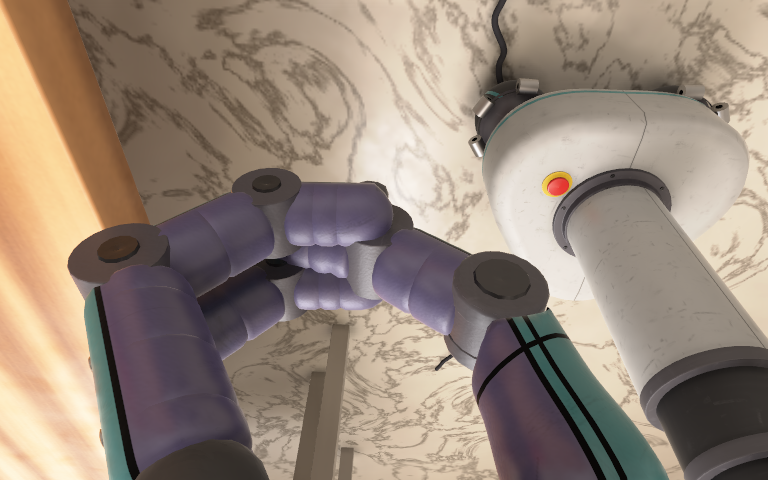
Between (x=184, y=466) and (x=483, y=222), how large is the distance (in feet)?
3.640

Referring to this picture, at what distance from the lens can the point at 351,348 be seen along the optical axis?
4.711ft

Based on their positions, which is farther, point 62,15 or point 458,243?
point 458,243

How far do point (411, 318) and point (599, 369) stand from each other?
646 millimetres

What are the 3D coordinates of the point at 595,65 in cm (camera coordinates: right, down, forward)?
(40.1, -33.1, 87.5)

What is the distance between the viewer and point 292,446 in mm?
1840

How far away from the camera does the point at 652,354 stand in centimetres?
52.3

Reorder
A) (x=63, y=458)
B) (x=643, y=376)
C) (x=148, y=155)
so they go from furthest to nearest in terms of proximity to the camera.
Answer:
(x=148, y=155) > (x=643, y=376) > (x=63, y=458)

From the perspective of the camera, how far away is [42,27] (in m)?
0.165

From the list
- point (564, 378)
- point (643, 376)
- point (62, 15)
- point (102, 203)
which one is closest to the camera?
point (564, 378)

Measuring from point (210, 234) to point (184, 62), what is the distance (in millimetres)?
968

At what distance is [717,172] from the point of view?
0.720m

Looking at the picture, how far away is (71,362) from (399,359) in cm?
125.7

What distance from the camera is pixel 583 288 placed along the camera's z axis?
88.5 centimetres

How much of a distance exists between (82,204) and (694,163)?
2.630ft

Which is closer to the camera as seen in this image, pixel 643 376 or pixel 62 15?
pixel 62 15

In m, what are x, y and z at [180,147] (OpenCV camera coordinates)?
(-0.445, -0.202, 1.009)

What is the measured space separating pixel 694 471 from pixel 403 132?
739mm

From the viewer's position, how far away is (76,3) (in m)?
0.831

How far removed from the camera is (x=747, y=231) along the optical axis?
1111 mm

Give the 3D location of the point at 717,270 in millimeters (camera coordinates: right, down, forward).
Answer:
(861, 79, 1192)

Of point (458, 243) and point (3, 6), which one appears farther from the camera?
point (458, 243)

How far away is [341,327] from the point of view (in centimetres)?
135.4
